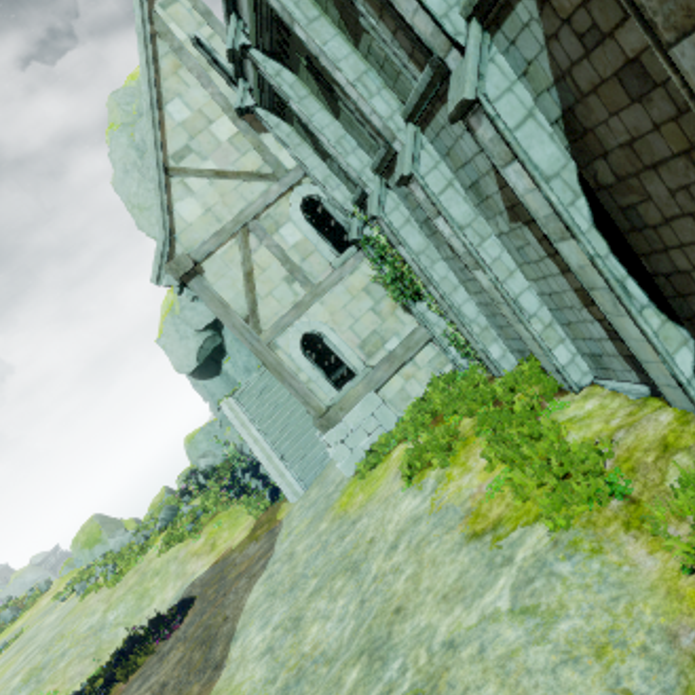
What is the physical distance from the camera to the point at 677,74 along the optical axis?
4.57 m

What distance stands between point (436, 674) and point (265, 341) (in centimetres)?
1229

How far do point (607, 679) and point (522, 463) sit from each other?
4.20 metres

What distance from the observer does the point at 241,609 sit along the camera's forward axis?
57.8 feet

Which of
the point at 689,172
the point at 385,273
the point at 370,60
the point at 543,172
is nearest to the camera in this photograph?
the point at 689,172

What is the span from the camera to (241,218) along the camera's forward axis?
1889 cm

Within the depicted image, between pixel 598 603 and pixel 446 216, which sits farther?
pixel 446 216

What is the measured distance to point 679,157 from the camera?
590cm

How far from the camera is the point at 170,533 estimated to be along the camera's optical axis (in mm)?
30680

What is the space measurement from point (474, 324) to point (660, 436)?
7195 millimetres

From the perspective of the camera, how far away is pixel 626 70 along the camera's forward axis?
5.79 m

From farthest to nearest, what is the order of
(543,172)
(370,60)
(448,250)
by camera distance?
(448,250), (370,60), (543,172)

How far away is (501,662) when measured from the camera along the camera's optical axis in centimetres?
712

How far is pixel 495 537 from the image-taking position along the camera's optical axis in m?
9.30

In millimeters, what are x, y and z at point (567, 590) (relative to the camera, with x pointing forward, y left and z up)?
(7345, -2463, -2696)

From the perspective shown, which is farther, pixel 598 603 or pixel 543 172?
pixel 543 172

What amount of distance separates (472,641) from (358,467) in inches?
423

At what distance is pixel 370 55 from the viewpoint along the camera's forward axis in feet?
35.3

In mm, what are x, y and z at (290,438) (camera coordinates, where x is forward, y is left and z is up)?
(24836, 1844, -3165)

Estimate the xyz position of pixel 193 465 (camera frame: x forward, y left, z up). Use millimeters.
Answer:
(42110, 8659, -6819)

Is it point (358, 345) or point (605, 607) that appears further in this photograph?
point (358, 345)

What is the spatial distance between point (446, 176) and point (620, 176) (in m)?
4.54

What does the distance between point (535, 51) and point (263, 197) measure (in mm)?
12822
